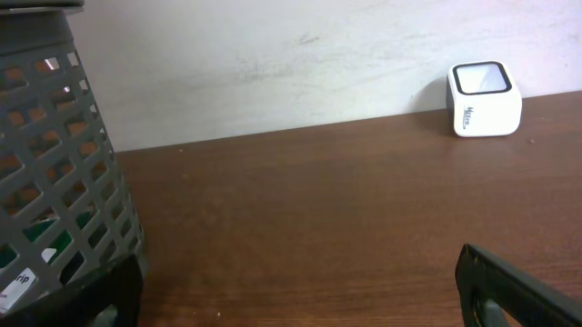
**Question:** L/R offset to the grey slatted basket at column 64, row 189 from the tips? (in cm)
**Answer:** Something like 17.2 cm to the left.

**Question:** How far must I push the gripper forward so the fingertips line up with the grey slatted basket? (in cm)
**Answer:** I'd say 11.9 cm.

